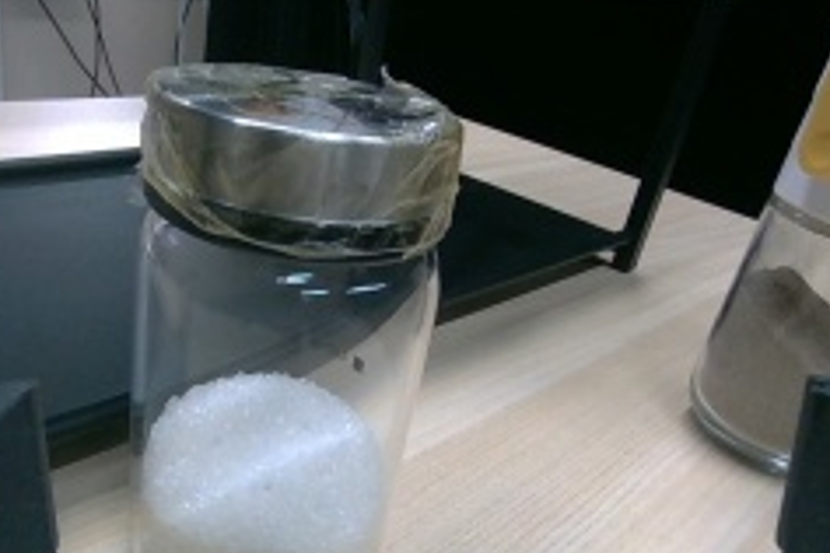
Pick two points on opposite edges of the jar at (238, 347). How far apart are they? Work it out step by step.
Physical size ≈ 4.8 cm
Opposite edges: (133, 337), (423, 366)
Size in pixels = √((423 - 133)² + (366 - 337)²) = 291 px
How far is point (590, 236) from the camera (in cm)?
33.1
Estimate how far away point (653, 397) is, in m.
0.242
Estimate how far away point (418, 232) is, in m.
0.110
